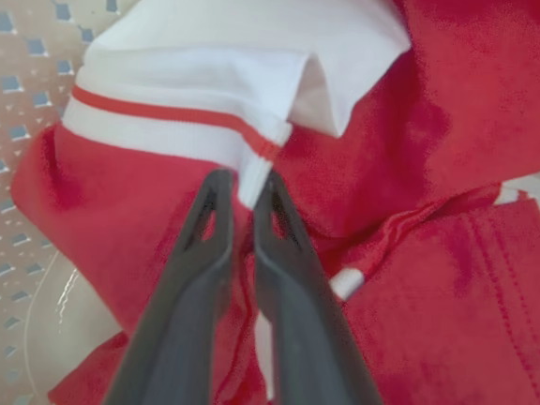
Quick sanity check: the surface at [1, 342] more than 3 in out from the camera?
Yes.
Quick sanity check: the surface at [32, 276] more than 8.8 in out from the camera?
No.
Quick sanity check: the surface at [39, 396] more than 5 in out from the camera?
Yes.
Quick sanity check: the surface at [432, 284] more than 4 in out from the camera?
Yes.
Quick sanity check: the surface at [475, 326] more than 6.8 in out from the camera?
No.
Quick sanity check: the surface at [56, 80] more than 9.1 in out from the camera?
No.
